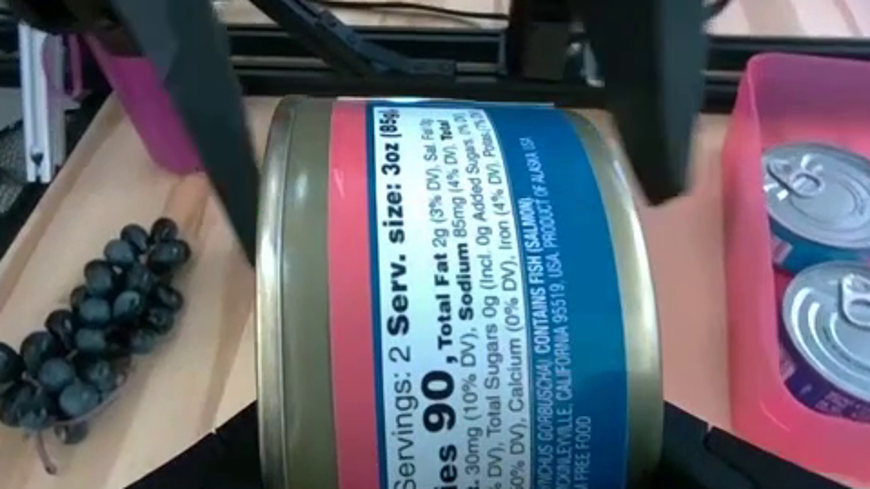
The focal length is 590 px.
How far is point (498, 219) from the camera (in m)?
0.070
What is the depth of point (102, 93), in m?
0.489
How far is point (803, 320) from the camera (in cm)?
30.3
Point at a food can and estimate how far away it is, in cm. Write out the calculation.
Location: (460, 333)
Opposite edges: (258, 358), (657, 352)
Size in pixels = sqrt((657 - 258)^2 + (358 - 352)^2) = 399 px
Physical size ≈ 4.5 cm
Depth = focal length * physical size / size in pixels = 590 * 4.5 / 399 = 6.7 cm
